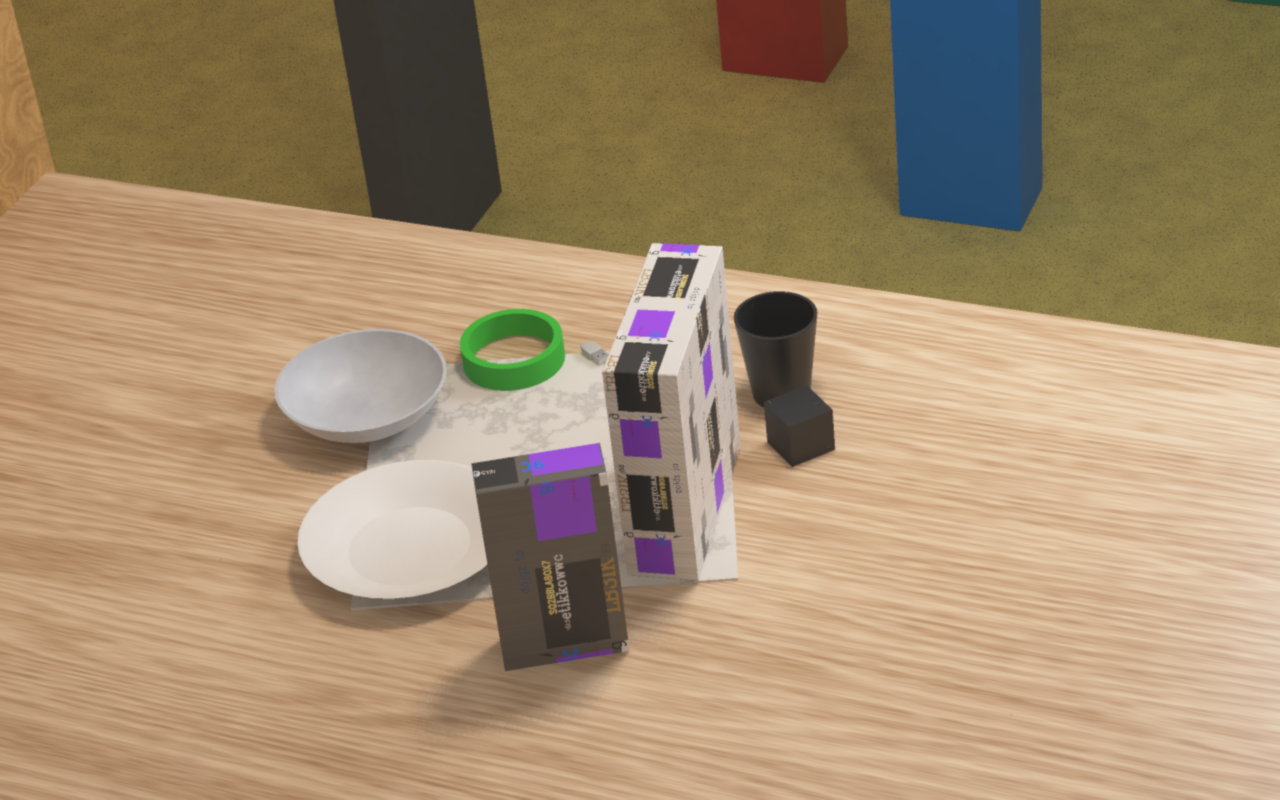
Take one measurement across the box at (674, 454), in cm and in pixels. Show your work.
True span ≈ 26.7 cm
Edges: (656, 244), (686, 579)
Span in pixels = sqrt((686 - 656)^2 + (579 - 244)^2) = 336 px
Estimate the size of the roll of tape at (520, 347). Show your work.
True span ≈ 8.9 cm
Edges: (462, 356), (563, 342)
Span in pixels = sqrt((563 - 462)^2 + (356 - 342)^2) = 102 px
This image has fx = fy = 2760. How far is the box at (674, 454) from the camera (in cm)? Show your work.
Depth = focal length * true span / span in pixels = 2760 * 26.7 / 336 = 219.3 cm
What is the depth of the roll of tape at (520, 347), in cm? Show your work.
Depth = focal length * true span / span in pixels = 2760 * 8.9 / 102 = 240.8 cm
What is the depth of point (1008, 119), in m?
4.030
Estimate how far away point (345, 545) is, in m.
2.240
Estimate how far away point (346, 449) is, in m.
2.357
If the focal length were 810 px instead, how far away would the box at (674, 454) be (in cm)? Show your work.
Depth = focal length * true span / span in pixels = 810 * 26.7 / 336 = 64.4 cm
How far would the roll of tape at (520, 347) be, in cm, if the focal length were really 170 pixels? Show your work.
Depth = focal length * true span / span in pixels = 170 * 8.9 / 102 = 14.8 cm
